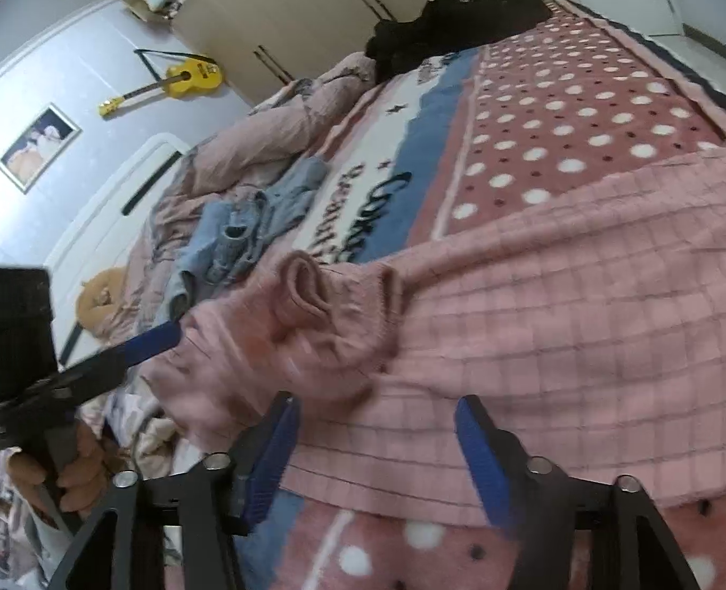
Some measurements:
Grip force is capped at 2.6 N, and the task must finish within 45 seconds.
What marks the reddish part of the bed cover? It is covered in pale round dots.
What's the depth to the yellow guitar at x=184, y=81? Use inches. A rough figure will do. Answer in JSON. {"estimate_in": 66}
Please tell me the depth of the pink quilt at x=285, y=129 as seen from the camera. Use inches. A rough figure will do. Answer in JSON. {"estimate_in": 33}
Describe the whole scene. A tilted view shows a bed with a patterned cover and a pink cloth lying across it, with gripper jaws in front. Blue clothing and bunched bedding lie farther back, and a hand holds another dark gripper at the left. A small yellow guitar and a framed picture are on the wall.
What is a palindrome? It is a word or phrase that reads the same forwards and backwards.
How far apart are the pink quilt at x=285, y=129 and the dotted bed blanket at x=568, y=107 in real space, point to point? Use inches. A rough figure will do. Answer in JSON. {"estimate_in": 31}
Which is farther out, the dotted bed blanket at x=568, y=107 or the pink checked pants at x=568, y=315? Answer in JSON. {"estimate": "dotted bed blanket"}
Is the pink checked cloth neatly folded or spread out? It is mostly spread out, with one end bunched up.
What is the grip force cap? 2.6 N
